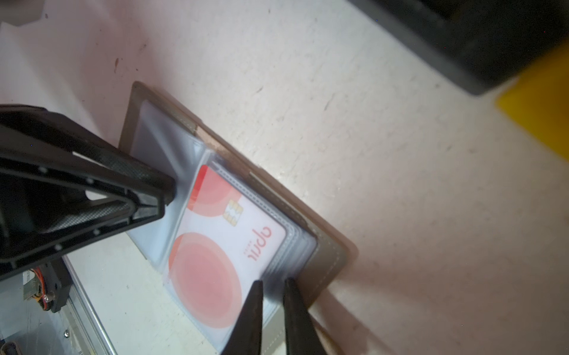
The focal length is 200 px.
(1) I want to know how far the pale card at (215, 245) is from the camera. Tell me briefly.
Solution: Seen from the camera, the pale card at (215, 245) lies at a depth of 4.2 inches.
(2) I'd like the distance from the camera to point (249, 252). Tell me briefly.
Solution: The camera sees point (249, 252) at a depth of 3.8 inches.
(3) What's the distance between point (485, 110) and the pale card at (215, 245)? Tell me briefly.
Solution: distance from point (485, 110) to the pale card at (215, 245) is roughly 4.7 inches
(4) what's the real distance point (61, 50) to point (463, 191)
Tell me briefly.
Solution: The distance separating point (61, 50) and point (463, 191) is roughly 12.0 inches.
